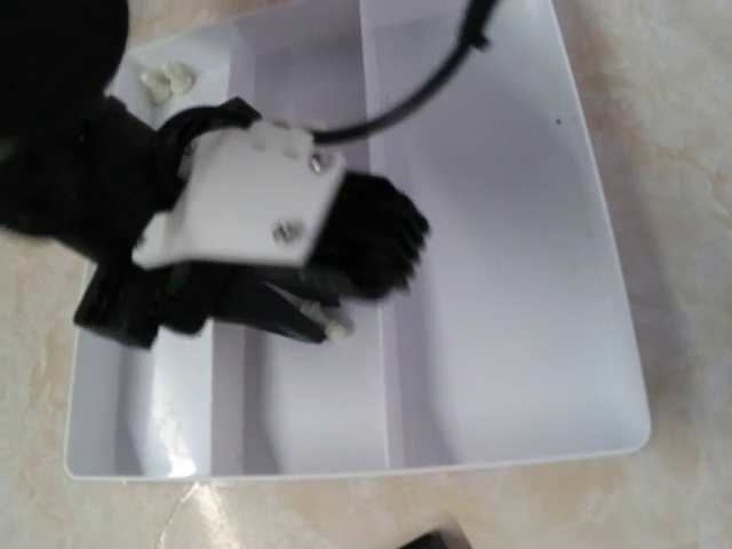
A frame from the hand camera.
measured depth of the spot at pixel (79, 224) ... 7.4 inches
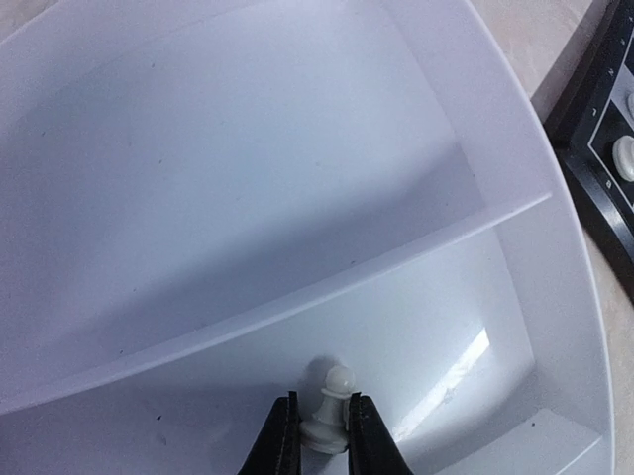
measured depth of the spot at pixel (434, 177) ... 4.1 inches
